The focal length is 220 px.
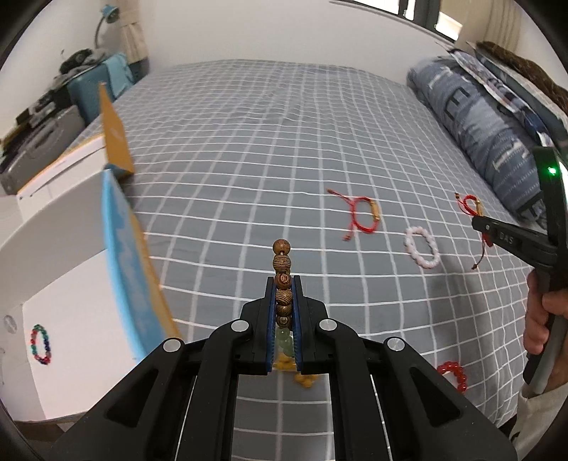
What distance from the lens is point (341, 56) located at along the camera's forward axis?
0.770 metres

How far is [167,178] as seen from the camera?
1.157 ft

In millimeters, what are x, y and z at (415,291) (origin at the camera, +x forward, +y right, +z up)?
(245, 177, -78)

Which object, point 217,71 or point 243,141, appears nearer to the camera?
point 243,141

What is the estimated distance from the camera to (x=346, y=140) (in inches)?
19.12

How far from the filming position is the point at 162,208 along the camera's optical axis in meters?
0.304

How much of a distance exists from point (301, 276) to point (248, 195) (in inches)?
6.15

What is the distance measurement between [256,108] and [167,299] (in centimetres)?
56.9

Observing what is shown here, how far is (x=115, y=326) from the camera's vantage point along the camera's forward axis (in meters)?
0.190

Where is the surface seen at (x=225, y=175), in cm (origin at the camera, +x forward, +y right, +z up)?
(36.3, -10.0, 10.0)

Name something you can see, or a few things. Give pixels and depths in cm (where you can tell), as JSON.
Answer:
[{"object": "bracelet", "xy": [283, 280]}, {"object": "checked bedspread", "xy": [249, 177], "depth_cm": 36.4}]

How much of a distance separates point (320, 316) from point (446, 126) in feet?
3.232

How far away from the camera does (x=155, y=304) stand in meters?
0.180

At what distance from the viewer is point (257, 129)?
48.6cm

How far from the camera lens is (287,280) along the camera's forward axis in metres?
0.109

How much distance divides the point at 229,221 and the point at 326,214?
14.0 cm

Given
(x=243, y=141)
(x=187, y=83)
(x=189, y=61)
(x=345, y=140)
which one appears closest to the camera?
(x=243, y=141)

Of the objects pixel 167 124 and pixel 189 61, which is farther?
pixel 189 61
